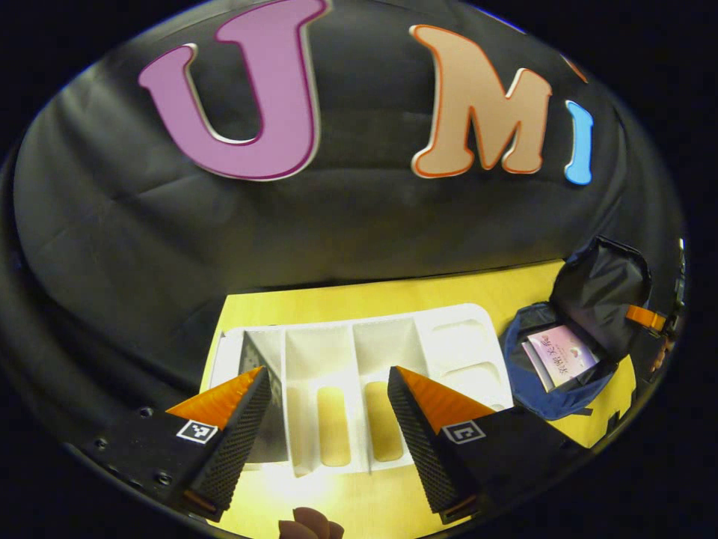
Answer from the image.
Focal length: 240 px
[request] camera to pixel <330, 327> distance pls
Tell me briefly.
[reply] Looks like 27.5 centimeters.
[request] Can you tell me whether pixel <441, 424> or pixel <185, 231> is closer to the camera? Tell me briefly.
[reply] Pixel <441, 424> is in front.
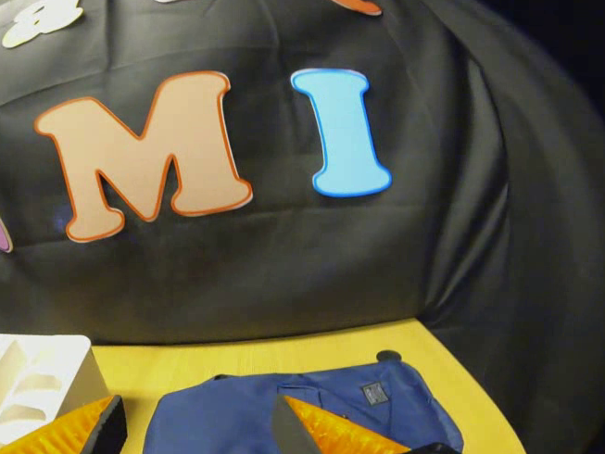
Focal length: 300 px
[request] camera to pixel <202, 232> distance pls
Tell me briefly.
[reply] Looks like 50.3 centimeters.
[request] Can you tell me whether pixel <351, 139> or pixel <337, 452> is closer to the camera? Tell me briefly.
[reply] Pixel <337, 452> is in front.
